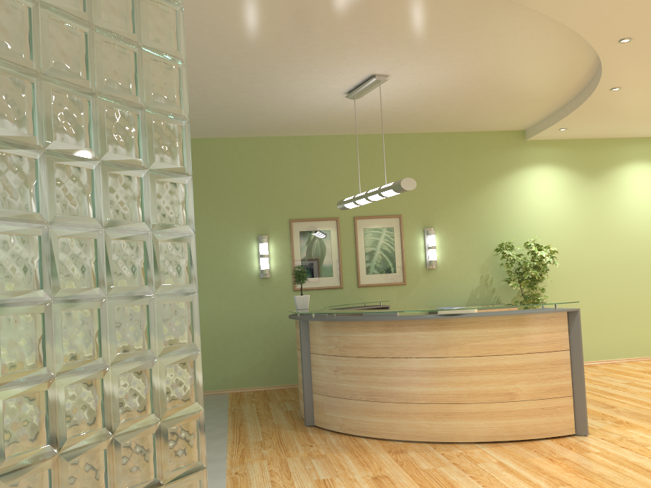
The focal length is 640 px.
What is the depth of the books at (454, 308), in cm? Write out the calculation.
Edge pixels: (439, 308), (466, 308)
Actual span ~ 22.6 cm
Span in the image = 466 - 439 = 27 px
Depth = focal length * actual span / span in the image = 640 * 22.6 / 27 = 535.7 cm
